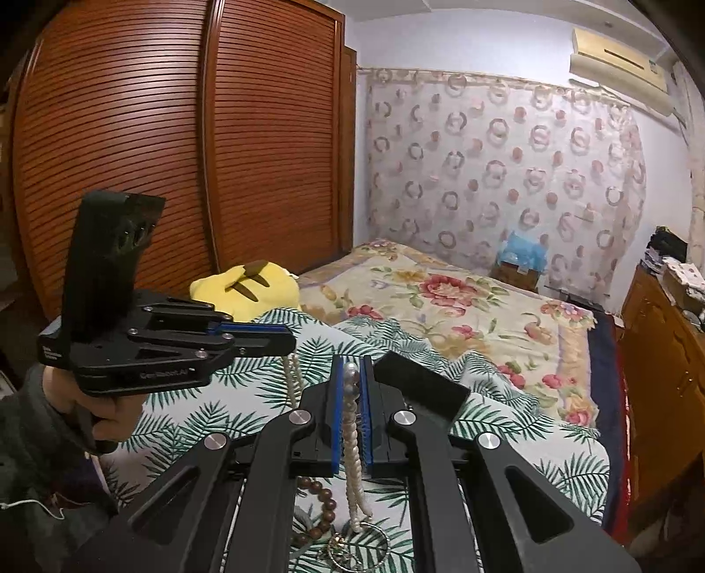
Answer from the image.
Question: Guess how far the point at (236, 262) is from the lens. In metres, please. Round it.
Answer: 0.99 m.

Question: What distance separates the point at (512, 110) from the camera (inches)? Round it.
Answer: 52 in.

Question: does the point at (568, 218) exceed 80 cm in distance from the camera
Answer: Yes.

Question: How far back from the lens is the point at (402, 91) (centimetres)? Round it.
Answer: 169 cm.

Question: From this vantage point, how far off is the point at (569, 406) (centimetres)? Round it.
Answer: 58 cm.

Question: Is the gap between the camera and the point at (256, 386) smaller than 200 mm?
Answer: No.

